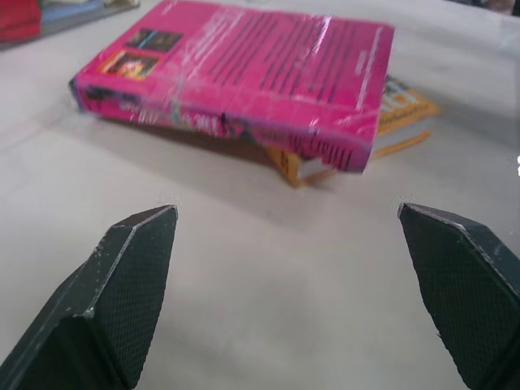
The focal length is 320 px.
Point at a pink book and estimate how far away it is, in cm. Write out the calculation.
Pixel: (243, 68)
Edge pixels: (101, 51), (380, 100)
Size in pixels = sqrt((380 - 101)^2 + (100 - 51)^2) = 283 px
Physical size: about 22.3 cm
Depth = focal length * physical size / size in pixels = 320 * 22.3 / 283 = 25.2 cm
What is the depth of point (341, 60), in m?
0.256
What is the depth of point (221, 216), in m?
0.206
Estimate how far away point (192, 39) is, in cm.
27.1
